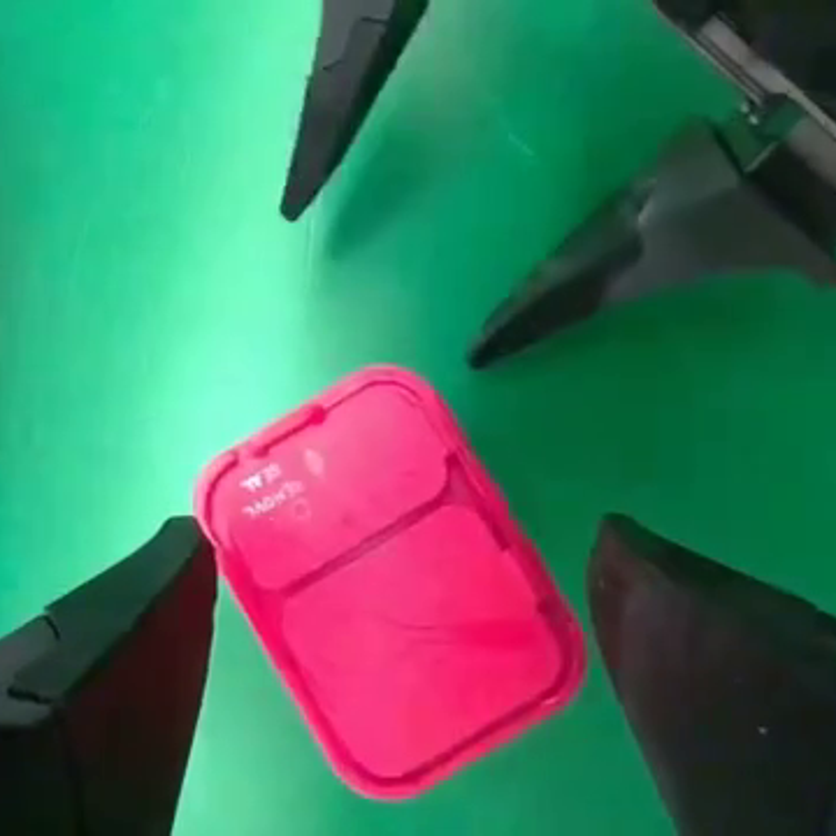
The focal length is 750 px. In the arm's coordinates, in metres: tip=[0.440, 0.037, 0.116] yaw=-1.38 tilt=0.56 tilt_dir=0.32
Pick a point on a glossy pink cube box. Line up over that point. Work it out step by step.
Glossy pink cube box: pixel (402, 604)
Where the gripper would land: (398, 559)
Gap right in the image: about 0.000 m
Gap up in the image: about -0.008 m
Image right, in the arm's axes = (cos(yaw), sin(yaw)) = (cos(-1.38), sin(-1.38)) = (0.190, -0.982)
Image up, in the arm's axes = (-sin(yaw), cos(yaw)) = (0.982, 0.190)
Move = gap right * image right + gap up * image up = 0.000 * (0.190, -0.982) + (-0.008) * (0.982, 0.190) = (-0.008, -0.002) m
Goal = tip + move = (0.440, 0.037) + (-0.008, -0.002) = (0.432, 0.035) m
Length of the move = sqrt((-0.008)^2 + (-0.002)^2) = 0.008 m
Lined up already (within 0.02 m)? 0.008 < 0.02, so yes
